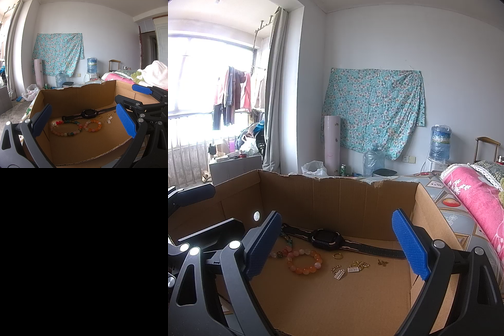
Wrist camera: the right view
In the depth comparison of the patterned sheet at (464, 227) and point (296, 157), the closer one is the patterned sheet at (464, 227).
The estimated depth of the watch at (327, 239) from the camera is 0.8 feet.
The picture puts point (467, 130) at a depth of 4.6 feet.
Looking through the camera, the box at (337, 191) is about 0.8 feet away.
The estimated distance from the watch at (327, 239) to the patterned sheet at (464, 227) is 0.9 feet.
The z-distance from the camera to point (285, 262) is 0.7 feet.
